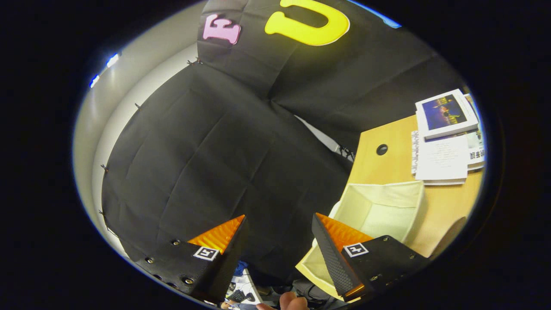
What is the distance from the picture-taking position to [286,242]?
2.353 feet

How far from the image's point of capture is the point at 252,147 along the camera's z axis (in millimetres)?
743

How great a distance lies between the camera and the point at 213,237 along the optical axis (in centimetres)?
8.7

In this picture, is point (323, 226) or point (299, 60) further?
point (299, 60)

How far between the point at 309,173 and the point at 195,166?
0.645 meters

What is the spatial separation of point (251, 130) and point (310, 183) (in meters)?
0.490

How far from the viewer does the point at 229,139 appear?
719 mm

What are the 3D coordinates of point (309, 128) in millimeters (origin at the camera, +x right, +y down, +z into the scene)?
(187, -209, 843)

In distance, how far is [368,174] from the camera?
1.501 ft

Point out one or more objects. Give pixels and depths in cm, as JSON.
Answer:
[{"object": "storage box", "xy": [378, 211], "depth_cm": 30.5}]

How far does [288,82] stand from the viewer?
0.570m

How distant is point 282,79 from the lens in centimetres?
57.2

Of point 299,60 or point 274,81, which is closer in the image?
point 299,60

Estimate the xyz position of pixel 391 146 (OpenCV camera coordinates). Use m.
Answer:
(0.438, -0.047, 0.406)

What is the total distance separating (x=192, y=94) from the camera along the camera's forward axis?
66.1 centimetres

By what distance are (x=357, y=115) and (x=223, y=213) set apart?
89.5 centimetres

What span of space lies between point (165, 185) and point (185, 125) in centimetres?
41.2

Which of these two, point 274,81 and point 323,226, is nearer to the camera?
point 323,226
